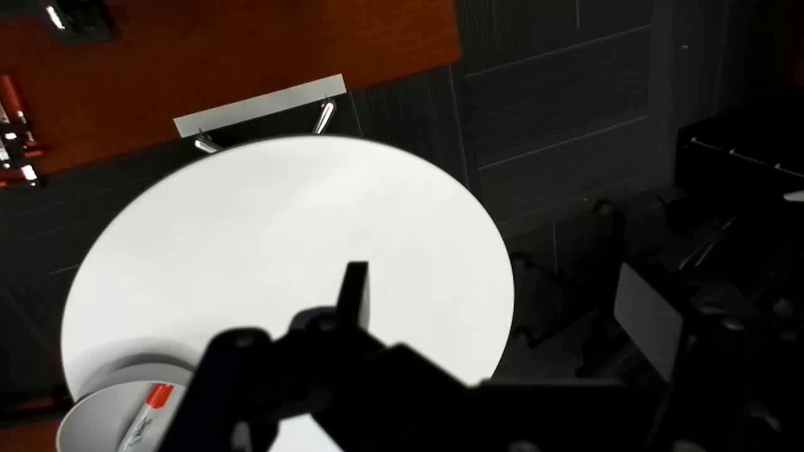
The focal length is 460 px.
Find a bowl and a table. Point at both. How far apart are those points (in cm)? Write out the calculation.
Bowl: pixel (88, 422), depth ≈ 56.5 cm
Table: pixel (264, 232), depth ≈ 54.4 cm
Offset in the image plane ≈ 32.2 cm
Depth offset = 56.5 − 54.4 = 2.1 cm
Straight-line distance = √(offset in the image plane² + depth offset²) = √(32.2² + 2.1²) = 32.3 cm
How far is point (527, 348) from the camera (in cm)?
181.7
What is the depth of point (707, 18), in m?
1.497
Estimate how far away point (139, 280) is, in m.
0.528
